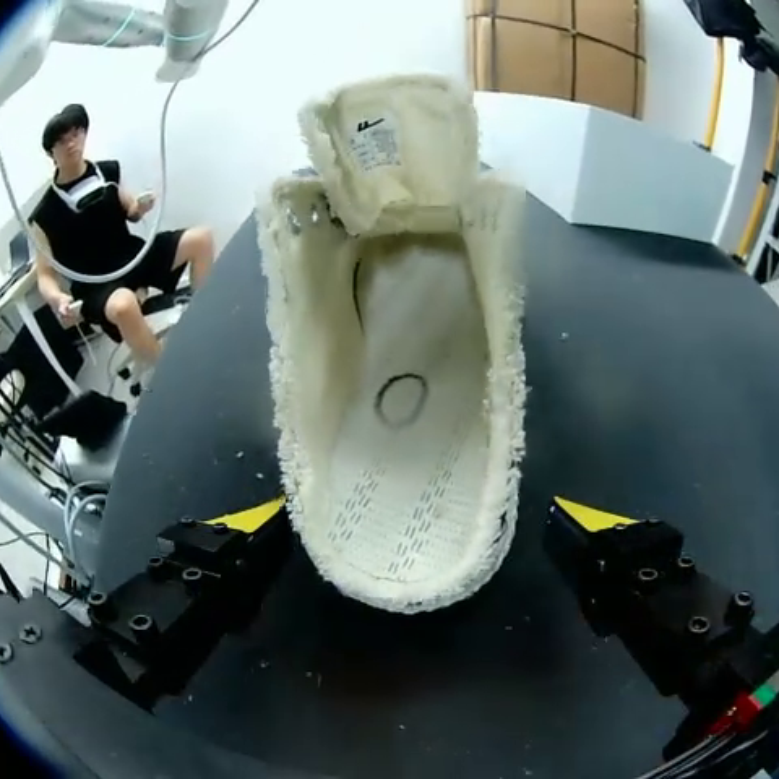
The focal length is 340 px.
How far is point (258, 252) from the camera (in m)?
0.288
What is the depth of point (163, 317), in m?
1.458
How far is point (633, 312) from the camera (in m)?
0.221
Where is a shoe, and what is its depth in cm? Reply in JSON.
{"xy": [391, 268], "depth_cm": 22.5}
